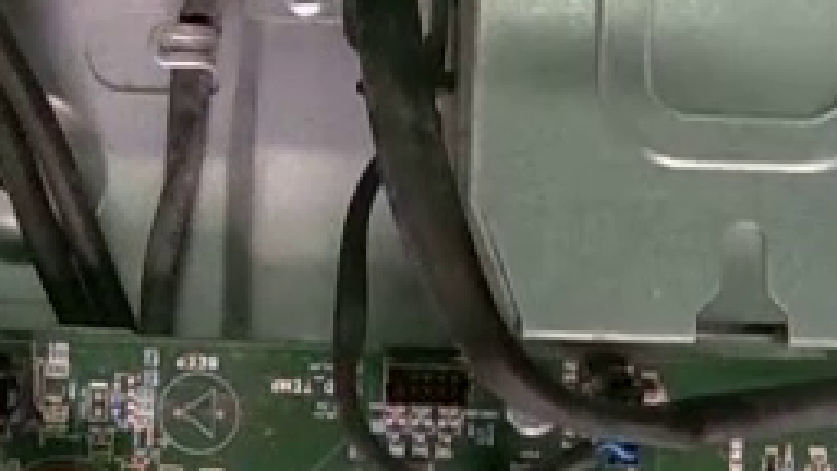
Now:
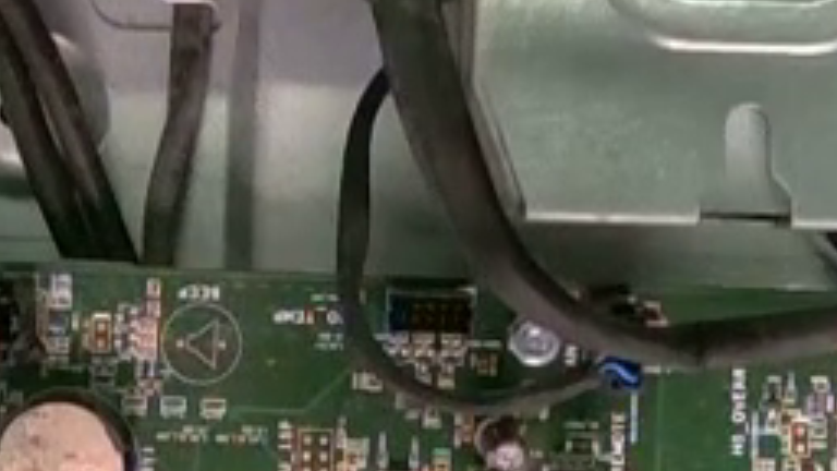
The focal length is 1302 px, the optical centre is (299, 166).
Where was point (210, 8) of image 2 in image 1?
[208, 72]
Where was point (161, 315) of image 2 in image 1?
[159, 384]
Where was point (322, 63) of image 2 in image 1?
[319, 126]
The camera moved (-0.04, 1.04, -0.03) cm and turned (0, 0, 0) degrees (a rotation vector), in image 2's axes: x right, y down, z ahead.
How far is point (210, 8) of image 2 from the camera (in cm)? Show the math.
Same point in image 1: (208, 72)
Lens distortion: small
With the camera's turn undone = (208, 72) rotated by (0, 0, 0) degrees = (208, 72)
Shift in y = 72 - 8 = 64 px
Pixels from centre = 72 - 166 = -94 px
Depth = (focal length * move down - pixels from centre * move ahead) / shift = (1302 * 1.04 - (-94) * (-0.03)) / 64 = (1354.08 - 2.82) / 64 = 1351.26 / 64 = 21.1 cm
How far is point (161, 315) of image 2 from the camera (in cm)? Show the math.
Same point in image 1: (159, 384)
Lens distortion: small
With the camera's turn undone = (159, 384) rotated by (0, 0, 0) degrees = (159, 384)
Shift in y = 384 - 315 = 69 px
Pixels from centre = 384 - 166 = 218 px
Depth = (focal length * move down - pixels from centre * move ahead) / shift = (1302 * 1.04 - 218 * (-0.03)) / 69 = (1354.08 - (-6.54)) / 69 = 1360.62 / 69 = 19.7 cm
